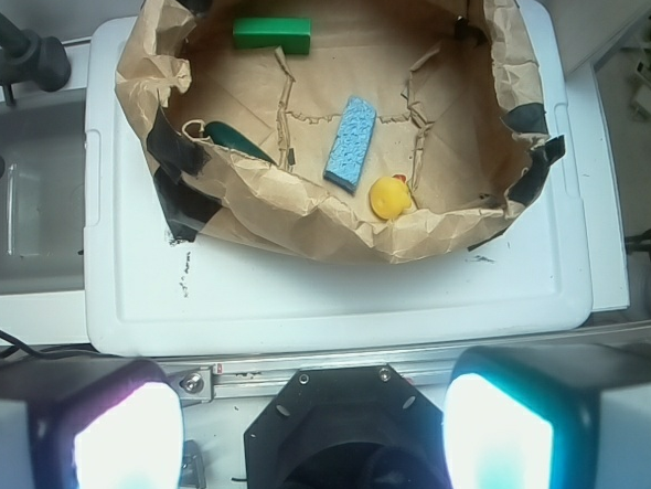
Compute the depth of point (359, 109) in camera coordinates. 294mm
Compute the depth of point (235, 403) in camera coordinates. 288mm
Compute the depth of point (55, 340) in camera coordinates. 291mm
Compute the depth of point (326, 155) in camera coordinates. 302mm
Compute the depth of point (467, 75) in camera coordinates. 297mm
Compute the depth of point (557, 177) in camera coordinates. 320mm
